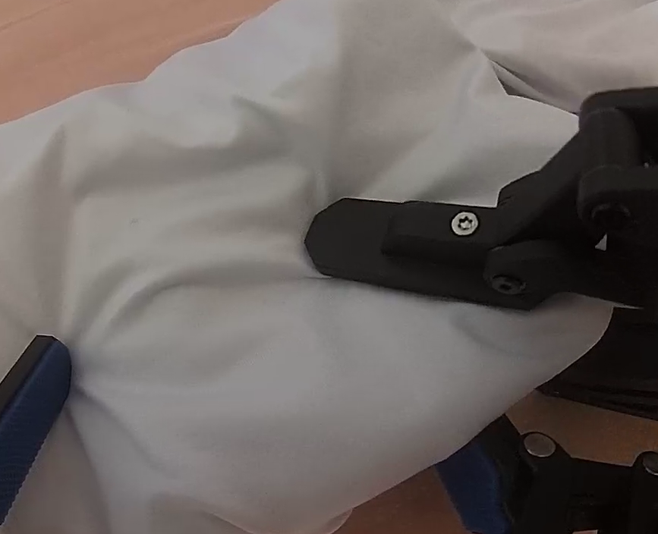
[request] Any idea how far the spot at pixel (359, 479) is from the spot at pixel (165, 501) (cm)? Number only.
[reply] 4.1
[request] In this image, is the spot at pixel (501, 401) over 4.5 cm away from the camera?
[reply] yep
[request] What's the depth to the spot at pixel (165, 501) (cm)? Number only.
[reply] 8.6
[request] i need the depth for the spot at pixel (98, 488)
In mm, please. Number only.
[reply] 91
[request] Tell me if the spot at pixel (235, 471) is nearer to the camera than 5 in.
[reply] yep
